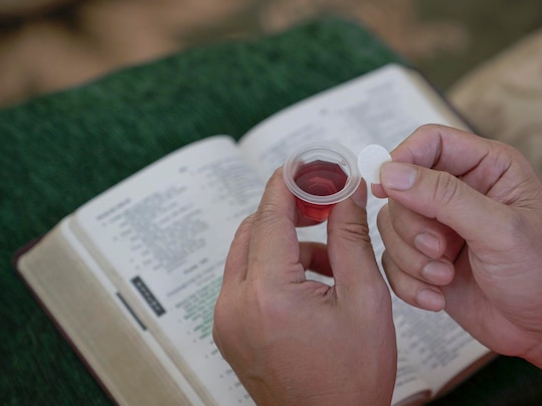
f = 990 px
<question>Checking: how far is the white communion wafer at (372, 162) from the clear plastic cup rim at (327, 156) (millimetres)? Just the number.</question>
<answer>28</answer>
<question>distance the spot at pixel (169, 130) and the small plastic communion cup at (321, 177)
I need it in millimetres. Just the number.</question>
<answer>144</answer>
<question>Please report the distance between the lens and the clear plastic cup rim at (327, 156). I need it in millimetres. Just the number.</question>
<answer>525</answer>
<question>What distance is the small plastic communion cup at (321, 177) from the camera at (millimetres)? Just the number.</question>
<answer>529</answer>
